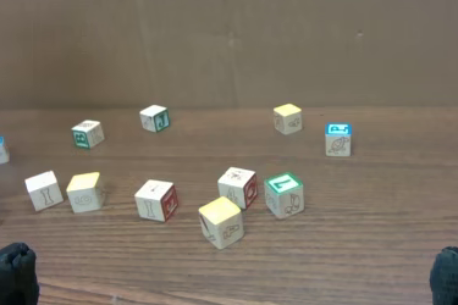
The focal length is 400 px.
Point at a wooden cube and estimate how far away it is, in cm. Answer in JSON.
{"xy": [218, 214], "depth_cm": 36.1}
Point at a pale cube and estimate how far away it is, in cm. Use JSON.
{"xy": [42, 184], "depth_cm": 44.2}
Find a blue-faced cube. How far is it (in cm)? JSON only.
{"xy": [337, 129], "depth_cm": 47.9}
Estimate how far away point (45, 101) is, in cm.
76.2
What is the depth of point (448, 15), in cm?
53.8
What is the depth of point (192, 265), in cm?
34.7
